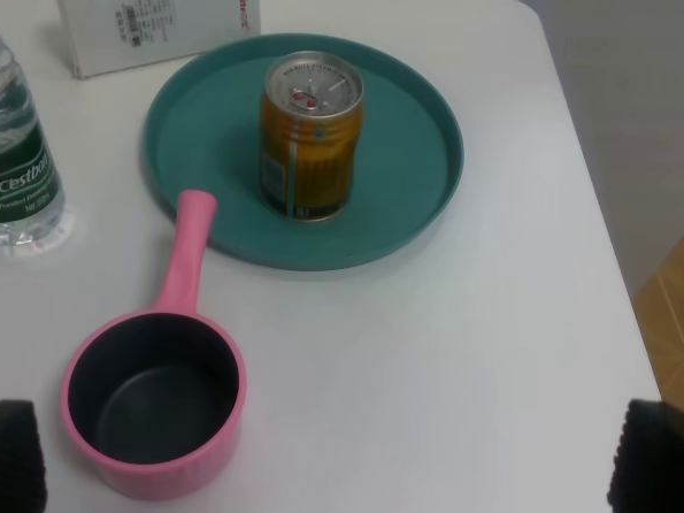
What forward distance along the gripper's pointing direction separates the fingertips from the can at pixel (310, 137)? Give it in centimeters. Around 31.0 centimeters.
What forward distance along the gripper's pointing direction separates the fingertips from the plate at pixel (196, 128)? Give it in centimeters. Around 41.9 centimeters.
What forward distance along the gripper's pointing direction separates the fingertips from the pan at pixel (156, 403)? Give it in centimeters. Around 22.9 centimeters.
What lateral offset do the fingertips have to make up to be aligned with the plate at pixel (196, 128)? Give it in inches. Left: 3.5 inches.
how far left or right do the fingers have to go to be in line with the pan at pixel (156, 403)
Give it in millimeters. Left: 90 millimeters.
